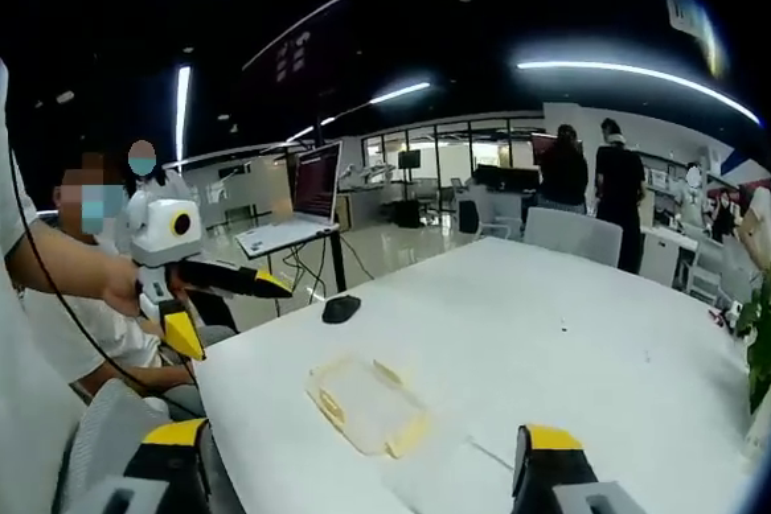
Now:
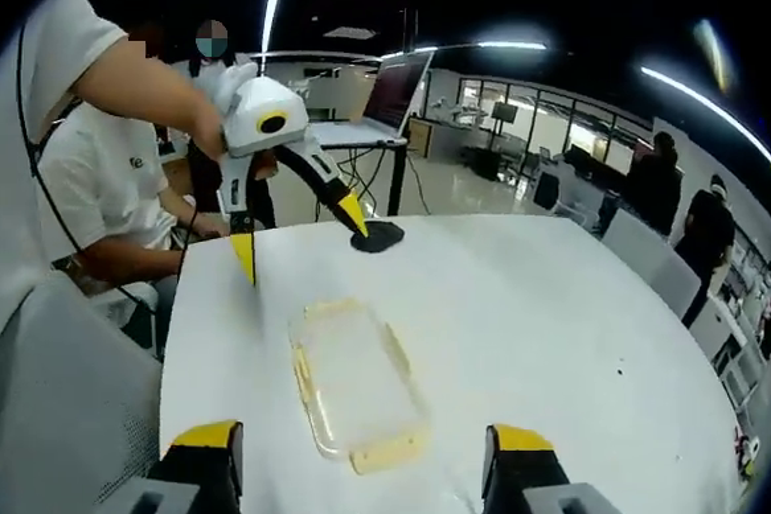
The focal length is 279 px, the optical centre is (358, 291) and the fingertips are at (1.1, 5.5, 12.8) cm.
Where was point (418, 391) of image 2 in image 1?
[413, 394]
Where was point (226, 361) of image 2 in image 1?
[267, 425]
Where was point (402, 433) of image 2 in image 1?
[414, 423]
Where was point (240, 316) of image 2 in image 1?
[257, 396]
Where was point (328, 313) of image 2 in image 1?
[329, 369]
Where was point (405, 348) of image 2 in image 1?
[393, 369]
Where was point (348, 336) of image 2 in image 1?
[348, 377]
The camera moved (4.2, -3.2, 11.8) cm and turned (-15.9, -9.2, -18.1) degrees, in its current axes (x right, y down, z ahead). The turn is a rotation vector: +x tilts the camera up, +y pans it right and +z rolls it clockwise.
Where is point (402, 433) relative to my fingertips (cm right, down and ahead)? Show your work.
Same point in image 1: (414, 423)
Lens distortion: large, but it has little effect on this depth
Without the rotation = (414, 423) rotated by (15.9, 9.2, 18.1) degrees = (424, 358)
Shift in y = 358 - 433 = -75 px
Pixels from centre = 358 - 291 = 67 px
Depth = (focal length · move down - pixels from centre · move ahead) / shift = (279 · (-3.2) - 67 · 11.8) / (-75) = (-892.8 - 790.6) / (-75) = -1683.4 / (-75) = 22.4 cm
Right of the camera ≈ 4.0 cm
Down from the camera ≈ 12.8 cm
Offset = (right, down, depth) - fingertips = (4.0, 12.8, 22.4) - (1.1, 5.5, 12.8) = (2.9, 7.3, 9.6) cm
Is that point where the fingertips would close? no
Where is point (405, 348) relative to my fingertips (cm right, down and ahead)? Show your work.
Same point in image 1: (393, 369)
Lens distortion: too large to triangulate
Depth ≈ 30.8 cm
Right of the camera ≈ 5.3 cm
Down from the camera ≈ 6.4 cm
Offset = (right, down, depth) - fingertips = (5.3, 6.4, 30.8) - (1.1, 5.5, 12.8) = (4.2, 0.9, 18.0) cm
Is that point where the fingertips would close? no
